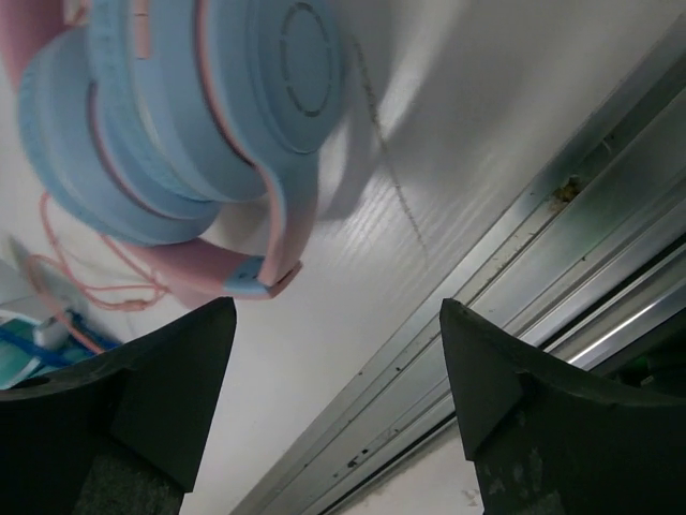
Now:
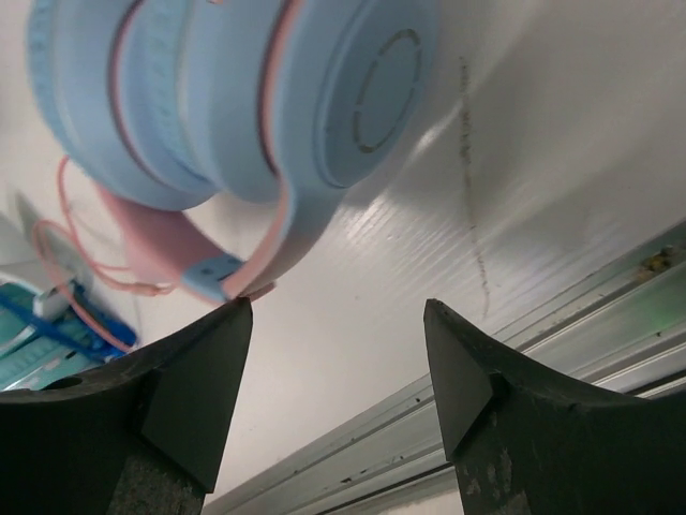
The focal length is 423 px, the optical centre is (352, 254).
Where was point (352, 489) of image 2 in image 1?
[357, 471]
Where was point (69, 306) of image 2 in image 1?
[69, 334]
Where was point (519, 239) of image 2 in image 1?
[439, 191]
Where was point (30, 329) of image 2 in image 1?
[36, 361]
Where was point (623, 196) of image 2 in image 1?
[515, 133]
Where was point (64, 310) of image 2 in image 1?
[66, 338]
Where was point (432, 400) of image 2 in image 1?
[404, 363]
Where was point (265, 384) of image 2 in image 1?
[256, 378]
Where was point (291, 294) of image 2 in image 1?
hidden
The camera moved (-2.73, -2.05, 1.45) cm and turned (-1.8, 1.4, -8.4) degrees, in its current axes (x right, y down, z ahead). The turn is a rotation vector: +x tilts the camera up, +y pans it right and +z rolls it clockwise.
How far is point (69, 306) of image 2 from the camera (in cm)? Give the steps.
In image 1: (69, 334)
Lens distortion: small
With the camera's turn undone = (69, 334) rotated by (1.8, -1.4, 8.4) degrees = (47, 278)
Parallax in y = 278 - 306 = -28 px
Pixels from centre = 278 - 254 = 24 px
Depth = (focal length · move down - pixels from centre · move ahead) / parallax = (423 · (-2.05) - 24 · 1.45) / (-28) = (-867.15 - 34.8) / (-28) = -901.95 / (-28) = 32.2 cm
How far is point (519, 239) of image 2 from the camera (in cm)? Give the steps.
In image 1: (439, 191)
Lens distortion: small
With the camera's turn undone = (439, 191) rotated by (1.8, -1.4, 8.4) degrees = (438, 190)
Parallax in x = 438 - 519 = -81 px
Pixels from centre = 438 - 352 = 86 px
Depth = (focal length · move right - pixels from centre · move ahead) / parallax = (423 · (-2.73) - 86 · 1.45) / (-81) = (-1154.79 - 124.7) / (-81) = -1279.49 / (-81) = 15.8 cm
